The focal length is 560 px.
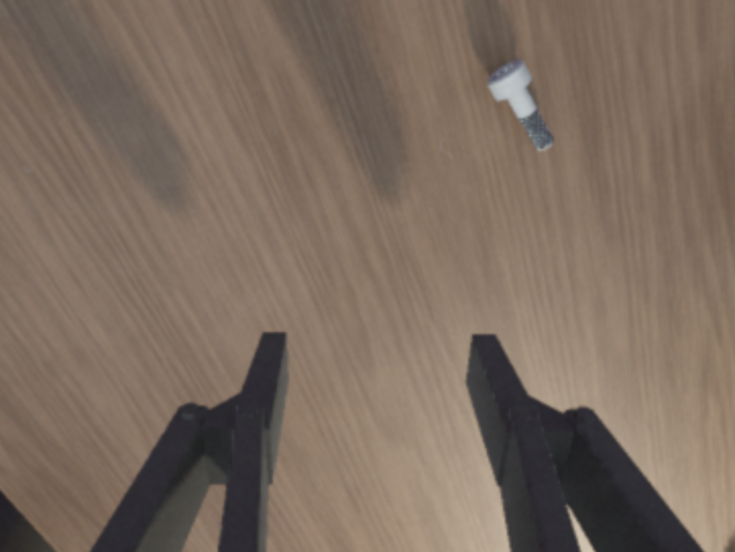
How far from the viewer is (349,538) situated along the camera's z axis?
26.0cm

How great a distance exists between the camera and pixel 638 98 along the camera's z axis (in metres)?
0.176

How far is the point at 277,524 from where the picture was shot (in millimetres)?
253

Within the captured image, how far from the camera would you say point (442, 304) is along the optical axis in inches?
8.08

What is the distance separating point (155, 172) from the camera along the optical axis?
17.7 centimetres

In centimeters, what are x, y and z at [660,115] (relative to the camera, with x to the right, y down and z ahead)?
(9.0, -5.0, 17.8)

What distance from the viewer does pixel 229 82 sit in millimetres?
166

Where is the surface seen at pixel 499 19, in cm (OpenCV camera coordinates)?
(3.7, -7.3, 16.3)

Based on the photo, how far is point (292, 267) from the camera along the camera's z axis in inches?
7.67

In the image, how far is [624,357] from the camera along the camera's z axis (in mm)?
221

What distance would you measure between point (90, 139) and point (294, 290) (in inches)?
3.18
